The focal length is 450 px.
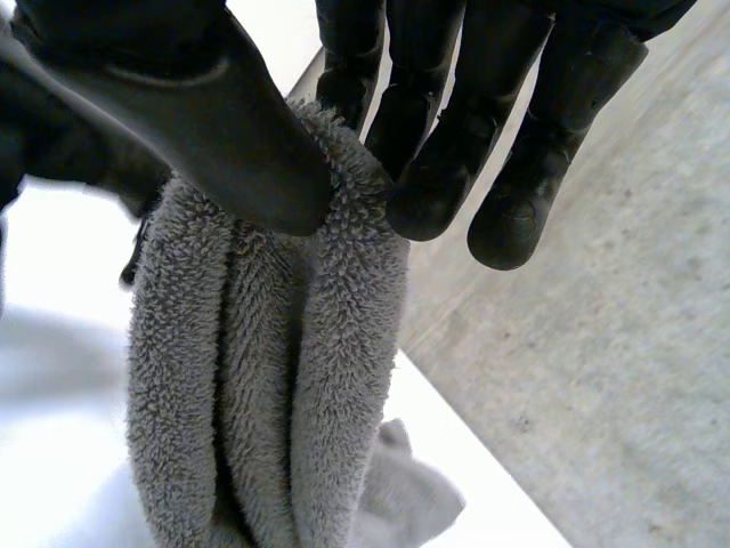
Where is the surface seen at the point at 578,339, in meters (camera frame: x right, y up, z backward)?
(0.324, -0.103, -0.665)

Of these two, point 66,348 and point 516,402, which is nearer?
point 66,348

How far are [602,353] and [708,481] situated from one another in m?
0.195

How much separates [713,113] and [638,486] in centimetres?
52.1

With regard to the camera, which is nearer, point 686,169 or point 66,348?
point 66,348

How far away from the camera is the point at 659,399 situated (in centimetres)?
60.9

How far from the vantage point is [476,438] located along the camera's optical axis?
2.351ft

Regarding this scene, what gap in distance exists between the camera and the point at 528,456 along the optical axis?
2.251ft

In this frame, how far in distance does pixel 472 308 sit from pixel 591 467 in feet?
0.935

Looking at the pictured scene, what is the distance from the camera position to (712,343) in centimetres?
58.6

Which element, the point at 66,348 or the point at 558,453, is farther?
the point at 558,453

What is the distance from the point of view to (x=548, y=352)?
2.243 feet

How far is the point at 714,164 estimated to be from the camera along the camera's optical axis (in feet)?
1.969

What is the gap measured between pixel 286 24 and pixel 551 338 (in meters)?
0.739

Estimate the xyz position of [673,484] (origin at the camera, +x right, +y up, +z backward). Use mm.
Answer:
(418, -287, -595)

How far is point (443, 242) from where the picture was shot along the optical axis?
2.562ft

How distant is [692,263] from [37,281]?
807 mm

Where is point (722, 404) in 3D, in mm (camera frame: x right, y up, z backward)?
(468, -174, -576)

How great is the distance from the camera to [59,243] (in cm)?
52.8

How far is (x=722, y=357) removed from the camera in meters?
0.580

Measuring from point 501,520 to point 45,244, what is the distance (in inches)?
25.62
